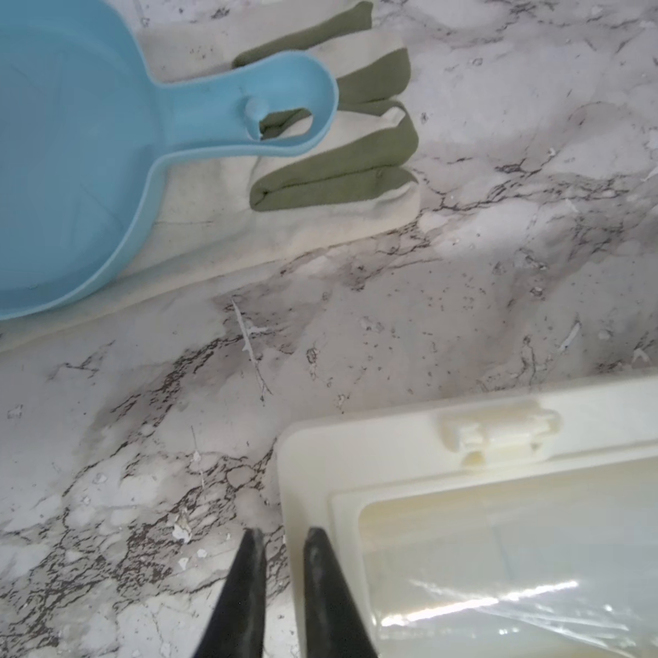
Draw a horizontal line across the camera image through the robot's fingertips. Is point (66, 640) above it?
No.

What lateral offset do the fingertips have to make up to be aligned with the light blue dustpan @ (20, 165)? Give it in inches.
Around 4.8 in left.

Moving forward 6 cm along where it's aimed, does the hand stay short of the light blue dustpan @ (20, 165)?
Yes.

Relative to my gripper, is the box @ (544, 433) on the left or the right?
Right!

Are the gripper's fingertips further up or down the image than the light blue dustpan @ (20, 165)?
The gripper's fingertips are further down in the image.

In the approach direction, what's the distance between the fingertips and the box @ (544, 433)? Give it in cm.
Approx. 1.5 cm.

